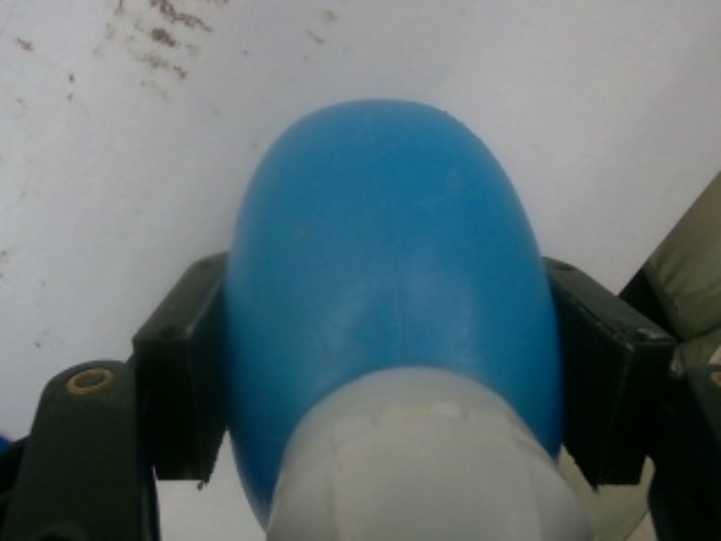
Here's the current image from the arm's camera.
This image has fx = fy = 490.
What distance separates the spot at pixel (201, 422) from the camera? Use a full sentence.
Looking through the camera, the spot at pixel (201, 422) is about 76 millimeters away.

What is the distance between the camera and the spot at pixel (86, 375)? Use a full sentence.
From where the picture was taken, the spot at pixel (86, 375) is about 71 millimeters away.

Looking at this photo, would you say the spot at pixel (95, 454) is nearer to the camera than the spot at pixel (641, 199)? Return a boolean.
True

